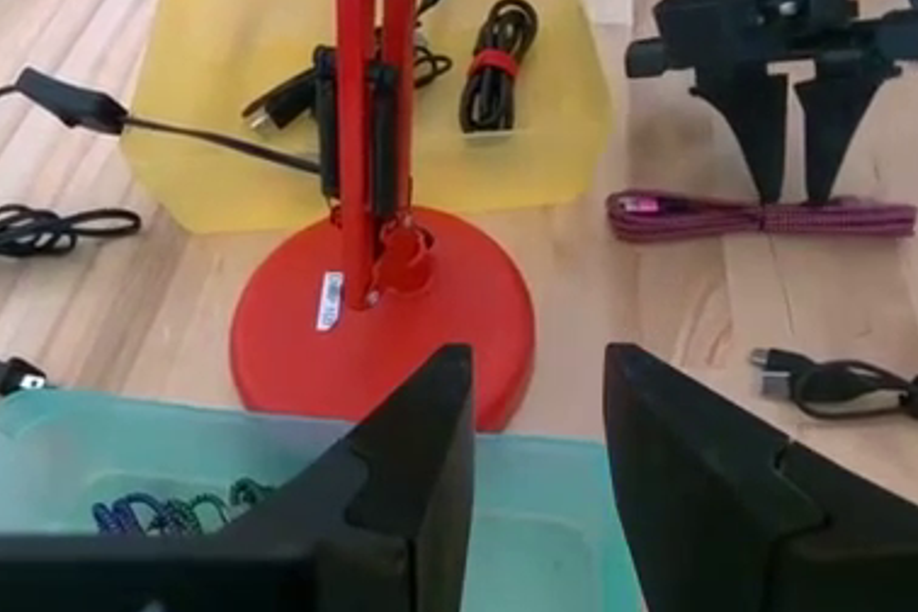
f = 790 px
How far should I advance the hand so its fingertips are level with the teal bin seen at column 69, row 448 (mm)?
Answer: 194
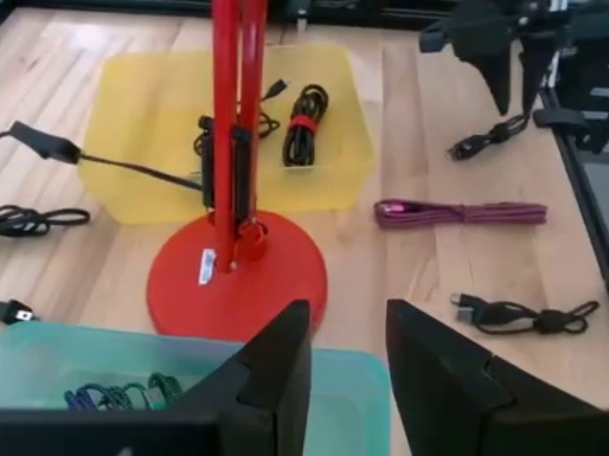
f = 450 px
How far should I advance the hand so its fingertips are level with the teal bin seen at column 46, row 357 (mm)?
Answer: 178
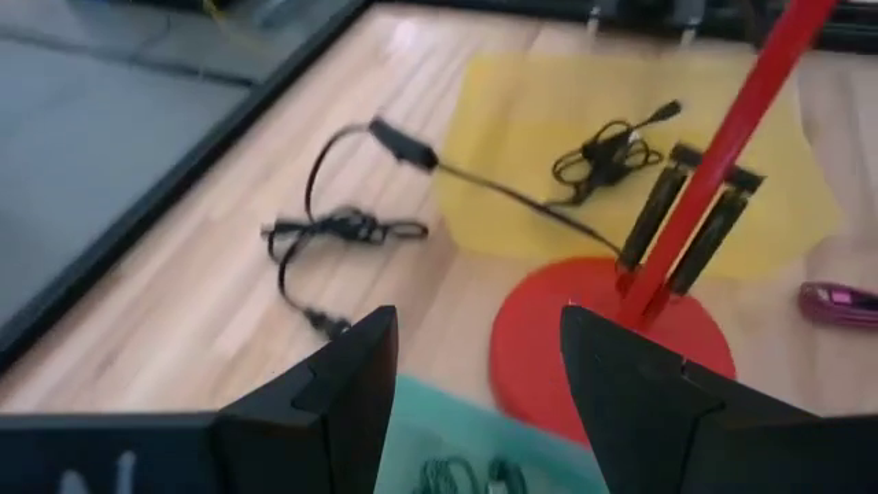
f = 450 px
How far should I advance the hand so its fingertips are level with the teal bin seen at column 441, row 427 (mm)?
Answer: 119
